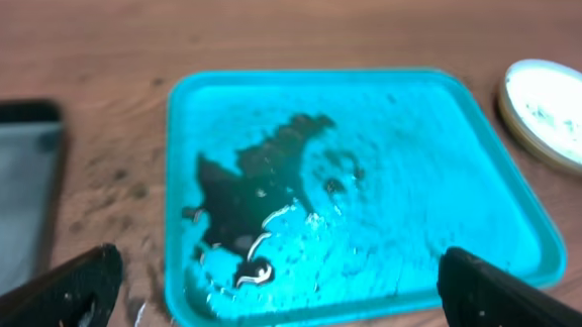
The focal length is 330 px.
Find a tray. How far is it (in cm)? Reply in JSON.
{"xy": [343, 174], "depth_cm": 37.9}
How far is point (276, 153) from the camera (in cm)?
38.2
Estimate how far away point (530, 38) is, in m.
0.606
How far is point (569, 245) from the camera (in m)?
0.368
